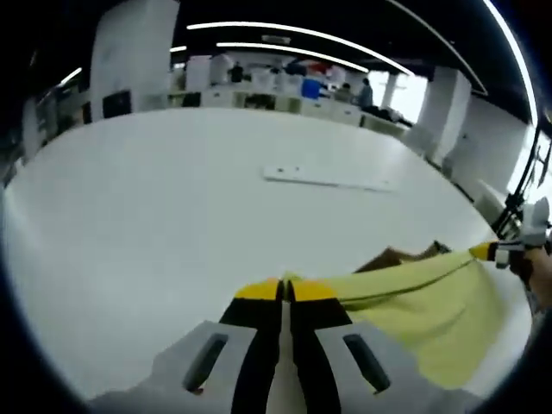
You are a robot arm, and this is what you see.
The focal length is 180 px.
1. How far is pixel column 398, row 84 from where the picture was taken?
3.77 metres.
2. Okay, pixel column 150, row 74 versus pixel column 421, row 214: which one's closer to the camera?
Closer: pixel column 421, row 214
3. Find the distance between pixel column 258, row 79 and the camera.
I'd say 1.71 metres.
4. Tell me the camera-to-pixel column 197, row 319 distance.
Roughly 0.11 metres from the viewpoint.
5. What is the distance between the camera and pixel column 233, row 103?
Roughly 1.80 metres.
